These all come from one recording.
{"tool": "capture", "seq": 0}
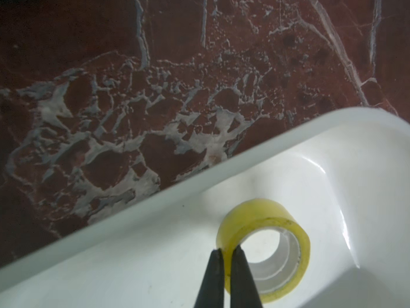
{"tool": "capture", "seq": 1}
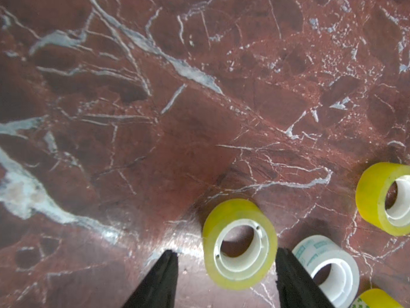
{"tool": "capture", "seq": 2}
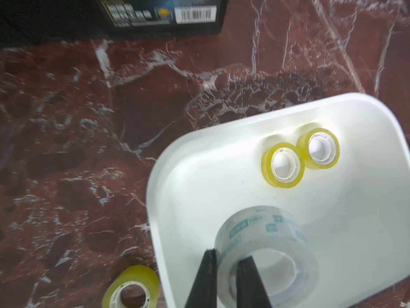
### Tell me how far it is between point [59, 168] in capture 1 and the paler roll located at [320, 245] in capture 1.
The distance is about 172 mm.

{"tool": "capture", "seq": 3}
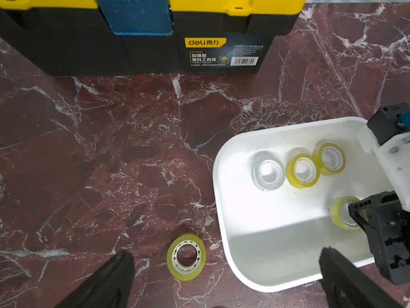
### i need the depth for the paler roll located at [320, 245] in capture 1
It's about 135 mm away.

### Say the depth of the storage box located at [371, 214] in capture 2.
Approximately 217 mm.

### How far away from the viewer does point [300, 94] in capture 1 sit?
Somewhere near 127 mm.

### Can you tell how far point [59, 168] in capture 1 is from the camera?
It's 120 mm away.

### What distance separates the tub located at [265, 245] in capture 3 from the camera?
Around 269 mm.

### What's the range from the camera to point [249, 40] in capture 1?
Looks like 120 mm.

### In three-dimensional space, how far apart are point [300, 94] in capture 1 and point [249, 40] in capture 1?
Close to 49 mm.

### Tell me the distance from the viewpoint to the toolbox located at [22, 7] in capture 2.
Maybe 175 mm.

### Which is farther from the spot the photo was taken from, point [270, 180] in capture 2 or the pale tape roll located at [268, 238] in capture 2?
Point [270, 180] in capture 2 sits farther back.

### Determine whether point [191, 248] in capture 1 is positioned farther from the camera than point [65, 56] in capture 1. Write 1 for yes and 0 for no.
1

